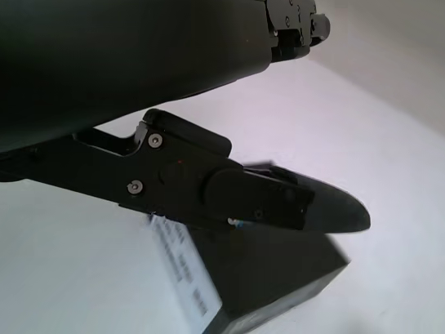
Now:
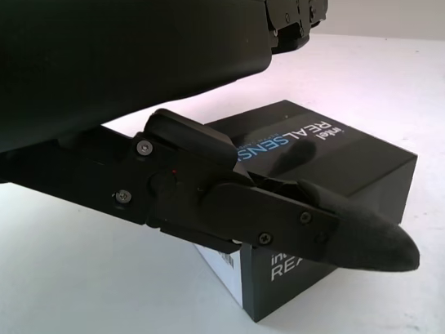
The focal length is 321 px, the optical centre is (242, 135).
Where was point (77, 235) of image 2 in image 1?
[69, 226]
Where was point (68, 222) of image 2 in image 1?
[61, 210]
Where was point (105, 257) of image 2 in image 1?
[95, 256]
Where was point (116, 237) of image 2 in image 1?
[105, 238]
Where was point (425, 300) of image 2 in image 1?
out of view
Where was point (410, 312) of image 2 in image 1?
out of view
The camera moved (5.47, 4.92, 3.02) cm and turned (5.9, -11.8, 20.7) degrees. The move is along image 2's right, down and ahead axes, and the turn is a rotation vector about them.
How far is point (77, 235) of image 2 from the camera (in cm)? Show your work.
Match in image 1: (69, 226)
Lens distortion: small
Without the rotation = (69, 226) rotated by (-5.9, 11.8, -20.7) degrees = (186, 297)
Parallax in x = 186 − 77 = 109 px
Pixels from centre = 186 − 242 = -56 px
Depth = (focal length × move right − pixels from centre × move ahead) / parallax = (321 × 5.47 − (-56) × 3.02) / 109 = (1755.87 − (-169.12)) / 109 = 1924.99 / 109 = 17.7 cm
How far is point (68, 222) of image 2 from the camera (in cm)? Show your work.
Match in image 1: (61, 210)
Lens distortion: small
Without the rotation = (61, 210) rotated by (-5.9, 11.8, -20.7) degrees = (175, 284)
Parallax in x = 175 − 68 = 107 px
Pixels from centre = 175 − 242 = -67 px
Depth = (focal length × move right − pixels from centre × move ahead) / parallax = (321 × 5.47 − (-67) × 3.02) / 107 = (1755.87 − (-202.34)) / 107 = 1958.21 / 107 = 18.3 cm
